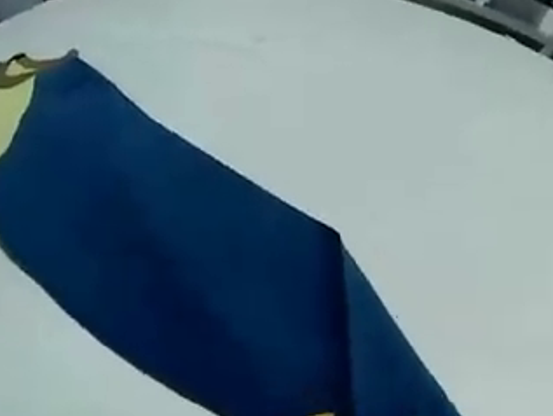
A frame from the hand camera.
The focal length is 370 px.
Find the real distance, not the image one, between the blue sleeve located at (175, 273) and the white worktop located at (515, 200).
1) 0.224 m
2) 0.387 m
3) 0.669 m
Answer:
1
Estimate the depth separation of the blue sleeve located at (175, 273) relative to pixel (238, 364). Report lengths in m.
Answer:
0.027 m
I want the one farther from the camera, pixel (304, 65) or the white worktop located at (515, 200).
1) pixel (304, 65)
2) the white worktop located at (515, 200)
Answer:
1
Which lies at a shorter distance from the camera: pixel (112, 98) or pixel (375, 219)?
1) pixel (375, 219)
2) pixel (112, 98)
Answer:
1
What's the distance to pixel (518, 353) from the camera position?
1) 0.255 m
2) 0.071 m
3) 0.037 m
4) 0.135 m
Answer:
4
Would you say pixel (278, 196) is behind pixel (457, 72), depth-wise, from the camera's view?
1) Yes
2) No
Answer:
2
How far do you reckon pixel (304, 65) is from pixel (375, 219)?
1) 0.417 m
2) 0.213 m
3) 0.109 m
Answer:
2
